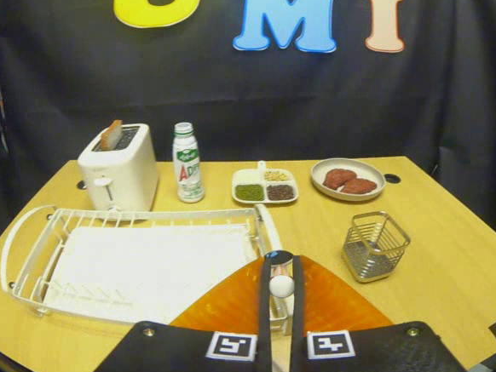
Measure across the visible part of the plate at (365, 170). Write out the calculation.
Actual size ≈ 19.3 cm
Edges: (310, 173), (383, 185)
Size in pixels = sqrt((383 - 310)^2 + (185 - 173)^2) = 74 px
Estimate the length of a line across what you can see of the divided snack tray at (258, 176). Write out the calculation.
Actual size ≈ 15.1 cm
Edges: (232, 182), (295, 182)
Size in pixels = 295 - 232 = 63 px
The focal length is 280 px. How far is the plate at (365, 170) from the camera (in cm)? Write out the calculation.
Distance = focal length * actual size / size in pixels = 280 * 19.3 / 74 = 73.0 cm
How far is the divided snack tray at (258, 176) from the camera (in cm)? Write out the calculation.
Distance = focal length * actual size / size in pixels = 280 * 15.1 / 63 = 67.1 cm
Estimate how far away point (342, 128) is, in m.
1.003
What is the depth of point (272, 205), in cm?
60.3
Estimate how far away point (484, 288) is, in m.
0.316
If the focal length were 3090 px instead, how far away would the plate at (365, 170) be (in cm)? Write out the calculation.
Distance = focal length * actual size / size in pixels = 3090 * 19.3 / 74 = 805.9 cm
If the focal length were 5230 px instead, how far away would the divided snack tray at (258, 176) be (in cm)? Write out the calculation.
Distance = focal length * actual size / size in pixels = 5230 * 15.1 / 63 = 1253.5 cm
